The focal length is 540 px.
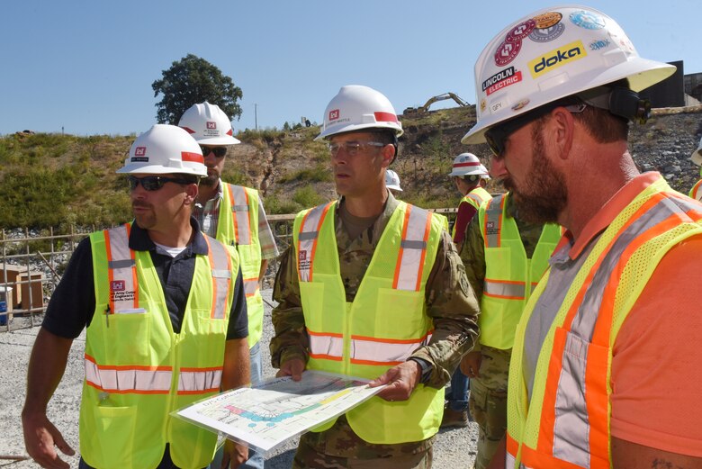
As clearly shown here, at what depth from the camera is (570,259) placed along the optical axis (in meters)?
1.48

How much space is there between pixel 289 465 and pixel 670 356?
4.11m

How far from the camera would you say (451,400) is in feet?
18.3

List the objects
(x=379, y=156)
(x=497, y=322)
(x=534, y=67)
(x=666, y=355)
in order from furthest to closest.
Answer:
(x=497, y=322) → (x=379, y=156) → (x=534, y=67) → (x=666, y=355)

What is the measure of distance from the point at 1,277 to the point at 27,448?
1124 cm

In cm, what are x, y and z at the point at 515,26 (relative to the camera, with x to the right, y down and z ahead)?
(48, -61, 159)

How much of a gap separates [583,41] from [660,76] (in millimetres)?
304

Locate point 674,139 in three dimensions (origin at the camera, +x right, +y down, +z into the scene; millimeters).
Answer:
(16611, -4898, 27922)

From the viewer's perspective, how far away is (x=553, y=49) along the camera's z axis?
1.50 meters

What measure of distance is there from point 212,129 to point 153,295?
2513 mm

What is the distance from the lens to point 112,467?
7.77 feet

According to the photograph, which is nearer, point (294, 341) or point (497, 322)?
point (294, 341)

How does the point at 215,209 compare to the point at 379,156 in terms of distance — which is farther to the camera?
the point at 215,209

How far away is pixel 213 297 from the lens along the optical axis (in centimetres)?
269

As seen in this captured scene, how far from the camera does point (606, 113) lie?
1.45 m

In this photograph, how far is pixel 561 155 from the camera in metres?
1.46

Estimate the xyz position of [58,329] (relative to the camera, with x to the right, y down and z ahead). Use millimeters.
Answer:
(-1334, 432, 2484)

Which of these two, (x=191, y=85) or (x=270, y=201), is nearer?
(x=270, y=201)

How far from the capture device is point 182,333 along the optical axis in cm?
254

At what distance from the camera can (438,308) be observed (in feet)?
9.02

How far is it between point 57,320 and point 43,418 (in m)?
0.45

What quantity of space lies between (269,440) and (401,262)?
1206mm

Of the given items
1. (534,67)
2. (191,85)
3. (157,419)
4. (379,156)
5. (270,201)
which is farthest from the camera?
(191,85)
